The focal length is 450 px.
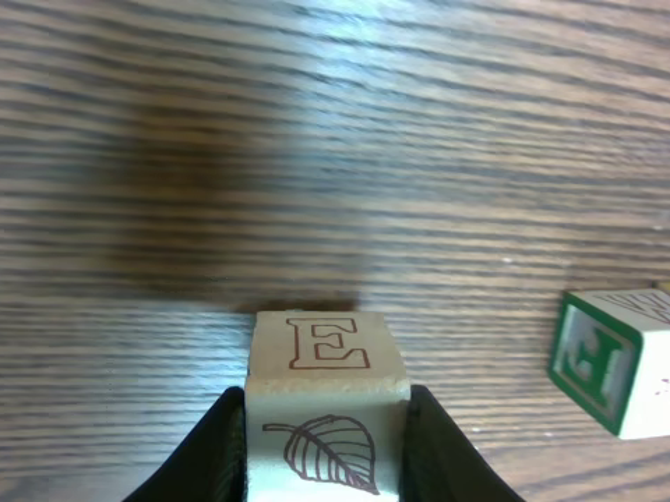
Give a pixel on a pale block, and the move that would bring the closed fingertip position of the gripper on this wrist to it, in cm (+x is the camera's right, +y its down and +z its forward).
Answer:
[325,352], offset (0.2, -1.3, -0.2)

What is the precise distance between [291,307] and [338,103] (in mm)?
52

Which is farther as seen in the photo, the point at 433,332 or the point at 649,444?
the point at 649,444

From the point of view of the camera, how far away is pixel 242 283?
114 millimetres

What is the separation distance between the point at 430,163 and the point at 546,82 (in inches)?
1.38

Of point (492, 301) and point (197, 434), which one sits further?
point (492, 301)

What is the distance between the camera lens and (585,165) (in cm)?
12.3

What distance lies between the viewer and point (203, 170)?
4.10 inches

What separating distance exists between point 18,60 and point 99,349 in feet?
0.223

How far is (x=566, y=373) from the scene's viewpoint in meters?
0.134

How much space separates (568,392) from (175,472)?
0.116 meters

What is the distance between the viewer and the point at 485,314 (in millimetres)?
131

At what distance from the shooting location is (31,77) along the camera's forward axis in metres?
0.091

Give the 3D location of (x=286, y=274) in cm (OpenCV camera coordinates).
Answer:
(-1.2, 0.6, 11.6)

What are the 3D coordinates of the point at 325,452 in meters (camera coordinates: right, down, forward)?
(-0.002, 0.038, 0.085)

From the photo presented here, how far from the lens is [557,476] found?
0.517 ft

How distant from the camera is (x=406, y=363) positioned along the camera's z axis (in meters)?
0.131

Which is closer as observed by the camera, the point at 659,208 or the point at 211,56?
the point at 211,56
